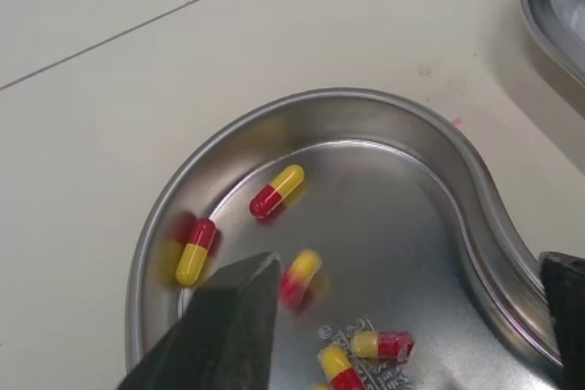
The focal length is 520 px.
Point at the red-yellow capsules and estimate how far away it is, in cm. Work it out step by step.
Location: (276, 193)
Opposite edges: (253, 215), (301, 168)
Size in pixels = √((301 - 253)² + (215 - 168)²) = 67 px
True size ≈ 2.3 cm
Depth = focal length · true size / size in pixels = 520 · 2.3 / 67 = 17.9 cm
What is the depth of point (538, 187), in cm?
18.0
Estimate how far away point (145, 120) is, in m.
0.205
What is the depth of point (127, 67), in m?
0.220
